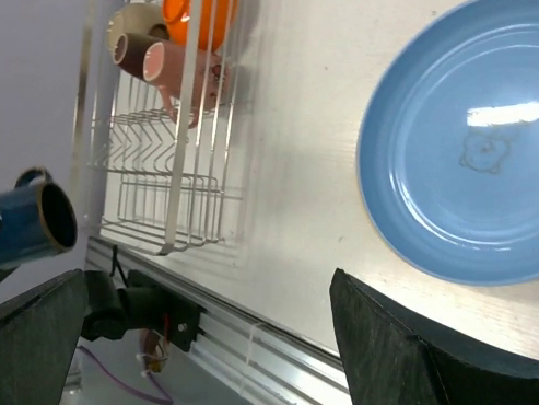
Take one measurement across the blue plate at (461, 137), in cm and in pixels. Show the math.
Physical size ≈ 19.6 cm
Edges: (460, 7), (460, 281)
Size in the image = 281 − 7 = 274 px
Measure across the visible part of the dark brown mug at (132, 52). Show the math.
Physical size ≈ 5.3 cm
Edges: (124, 70), (142, 34)
Size in the image = √((142 − 124)² + (70 − 34)²) = 40 px
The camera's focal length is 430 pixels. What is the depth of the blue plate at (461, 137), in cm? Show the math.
Distance = focal length × physical size ÷ size in the image = 430 × 19.6 ÷ 274 = 30.8 cm
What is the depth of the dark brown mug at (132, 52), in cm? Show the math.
Distance = focal length × physical size ÷ size in the image = 430 × 5.3 ÷ 40 = 57.0 cm
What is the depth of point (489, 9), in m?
0.292
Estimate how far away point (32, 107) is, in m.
0.772
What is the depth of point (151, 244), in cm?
70.5
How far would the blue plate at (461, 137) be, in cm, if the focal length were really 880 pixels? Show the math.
Distance = focal length × physical size ÷ size in the image = 880 × 19.6 ÷ 274 = 62.9 cm
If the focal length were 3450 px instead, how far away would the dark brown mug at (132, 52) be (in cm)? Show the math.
Distance = focal length × physical size ÷ size in the image = 3450 × 5.3 ÷ 40 = 457.1 cm
